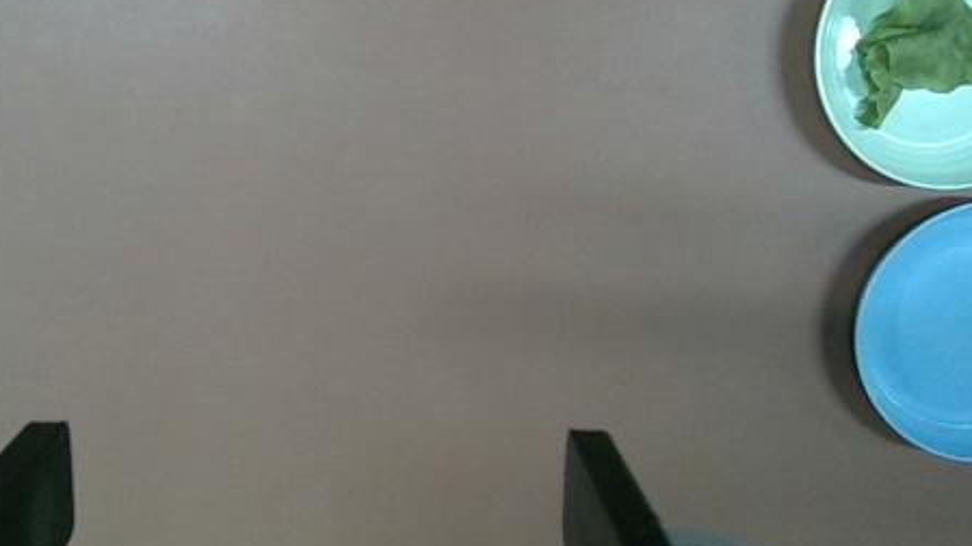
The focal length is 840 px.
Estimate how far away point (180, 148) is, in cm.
62.3
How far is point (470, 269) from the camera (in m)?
0.630
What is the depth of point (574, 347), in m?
0.636
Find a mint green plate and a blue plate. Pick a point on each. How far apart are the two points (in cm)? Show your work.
Mint green plate: pixel (964, 137), depth ≈ 61.0 cm
Blue plate: pixel (960, 300), depth ≈ 62.3 cm
Difference across the image ≈ 12.2 cm
Depth difference = 62.3 - 61.0 = 1.3 cm
Total distance = √(difference across the image² + depth difference²) = √(12.2² + 1.3²) = 12.3 cm
